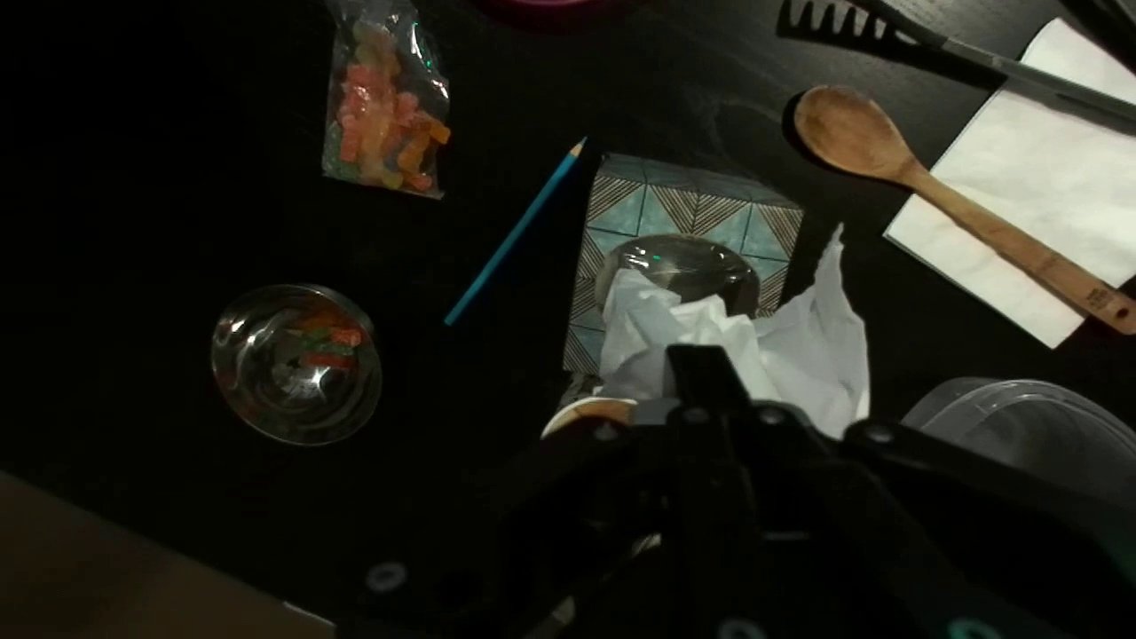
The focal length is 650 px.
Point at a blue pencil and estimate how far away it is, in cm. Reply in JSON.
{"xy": [573, 153], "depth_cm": 45.4}
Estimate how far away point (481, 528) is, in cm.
9.5
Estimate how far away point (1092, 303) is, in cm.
45.6
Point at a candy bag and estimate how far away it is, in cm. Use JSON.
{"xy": [388, 91], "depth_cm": 42.7}
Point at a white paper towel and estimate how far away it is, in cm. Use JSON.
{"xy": [1035, 162], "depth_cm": 43.7}
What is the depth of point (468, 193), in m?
0.469
